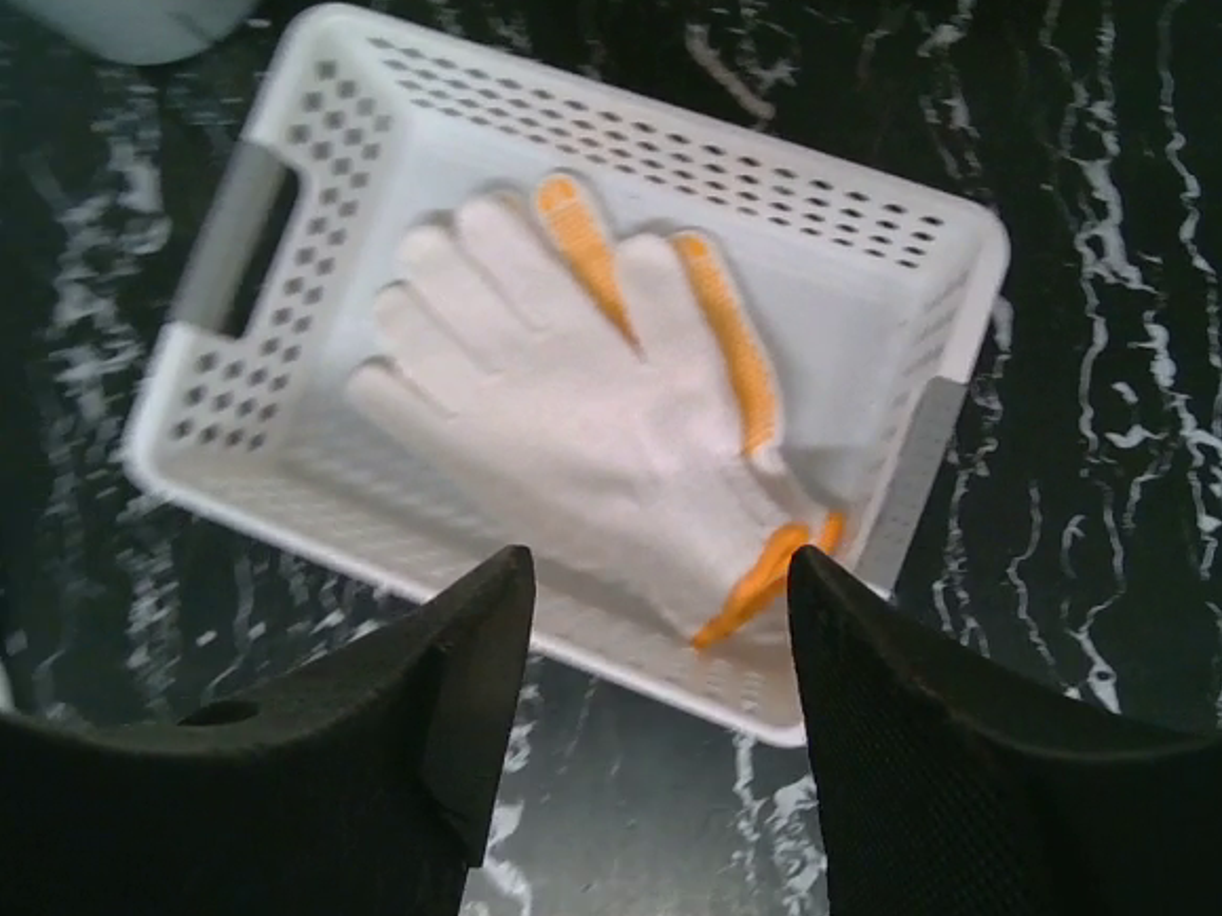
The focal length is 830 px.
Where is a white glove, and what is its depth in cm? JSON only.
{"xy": [596, 393], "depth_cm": 37.6}
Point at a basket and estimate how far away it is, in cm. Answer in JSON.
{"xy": [385, 119], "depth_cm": 38.7}
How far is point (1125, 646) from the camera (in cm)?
36.5
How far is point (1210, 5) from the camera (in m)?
0.385
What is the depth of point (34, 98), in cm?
43.6
